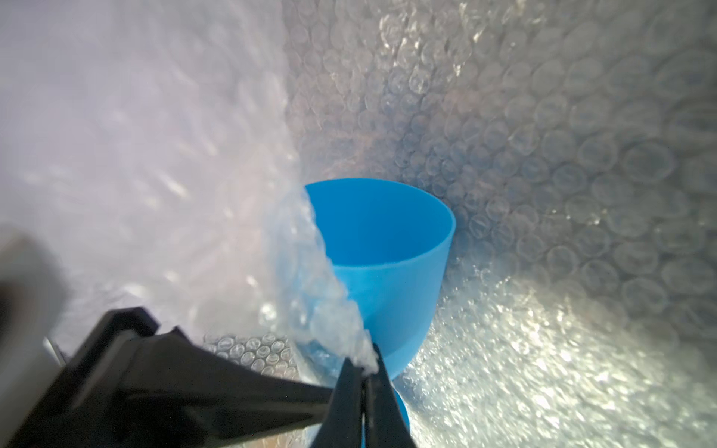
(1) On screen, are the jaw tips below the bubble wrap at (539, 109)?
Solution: Yes.
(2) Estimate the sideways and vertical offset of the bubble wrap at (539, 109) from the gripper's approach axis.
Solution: 6.2 centimeters to the right, then 8.0 centimeters up.
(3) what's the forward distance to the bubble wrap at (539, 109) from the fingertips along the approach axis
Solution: 3.4 centimeters.
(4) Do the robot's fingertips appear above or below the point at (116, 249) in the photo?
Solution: Below.
